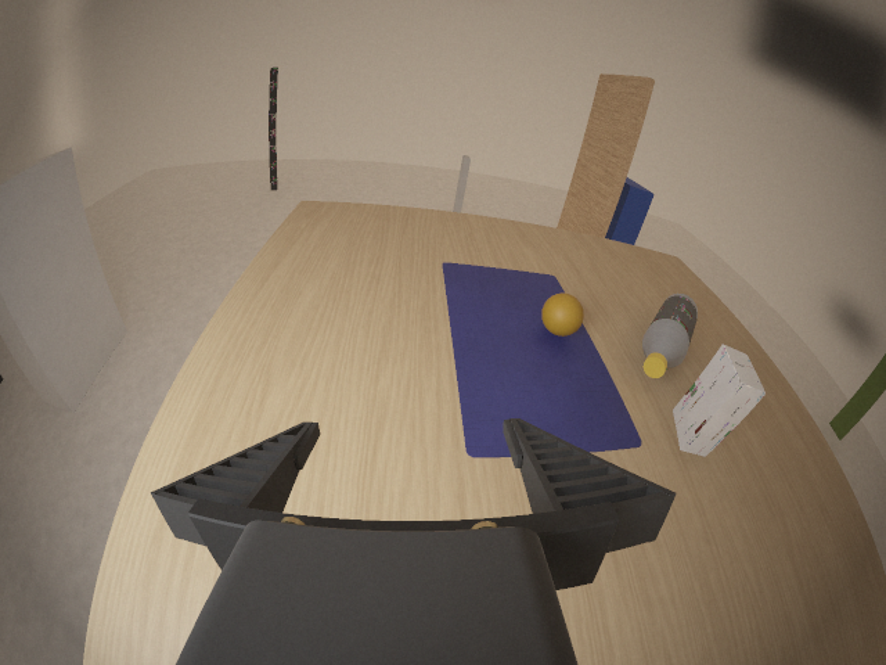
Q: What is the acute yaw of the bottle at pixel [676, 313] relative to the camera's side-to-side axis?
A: 45 degrees
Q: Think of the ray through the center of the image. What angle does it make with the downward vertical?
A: 51 degrees
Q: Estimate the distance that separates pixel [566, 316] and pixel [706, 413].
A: 8in
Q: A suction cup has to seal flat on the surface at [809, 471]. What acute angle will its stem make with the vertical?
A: 0 degrees
